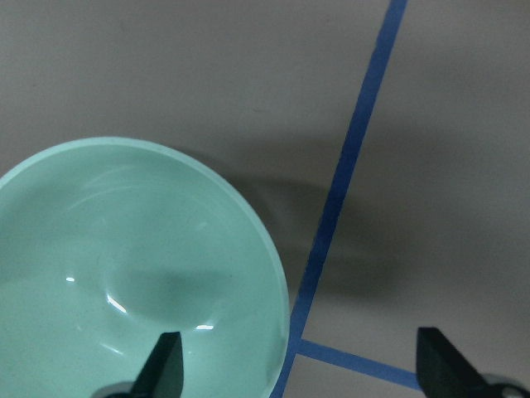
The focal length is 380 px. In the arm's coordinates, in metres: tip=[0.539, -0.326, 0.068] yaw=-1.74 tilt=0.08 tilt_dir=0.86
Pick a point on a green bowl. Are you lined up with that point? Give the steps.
Green bowl: pixel (129, 245)
Spot straight below the gripper: (296, 292)
Error right in the picture ≈ -0.092 m
Error up in the picture ≈ 0.030 m
Picture right, in the arm's axes = (cos(yaw), sin(yaw)) = (cos(-1.74), sin(-1.74)) = (-0.168, -0.986)
Picture up, in the arm's axes = (-sin(yaw), cos(yaw)) = (0.986, -0.168)
Move = error right × picture right + error up × picture up = -0.092 × (-0.168, -0.986) + 0.030 × (0.986, -0.168) = (0.045, 0.086) m
Target = tip + move = (0.539, -0.326) + (0.045, 0.086) = (0.584, -0.240) m
Length of the move = √(0.045² + 0.086²) = 0.097 m
Lined up (within 0.02 m)? 0.097 ≥ 0.02, so no
